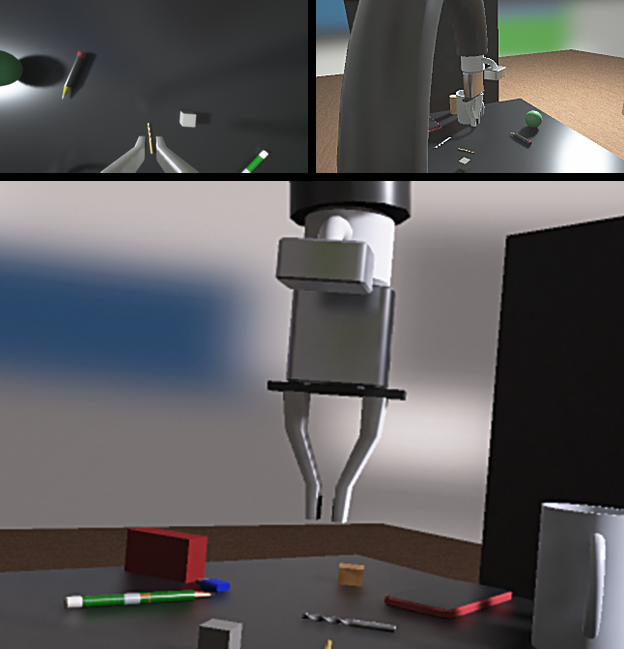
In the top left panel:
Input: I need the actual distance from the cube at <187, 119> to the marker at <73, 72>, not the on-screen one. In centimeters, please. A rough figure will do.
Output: Around 20 cm
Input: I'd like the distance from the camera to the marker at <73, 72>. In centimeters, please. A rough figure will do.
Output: Around 21 cm
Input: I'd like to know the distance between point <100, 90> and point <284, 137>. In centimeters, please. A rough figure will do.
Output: Around 34 cm
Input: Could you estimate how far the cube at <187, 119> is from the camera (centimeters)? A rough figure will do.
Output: Around 21 cm
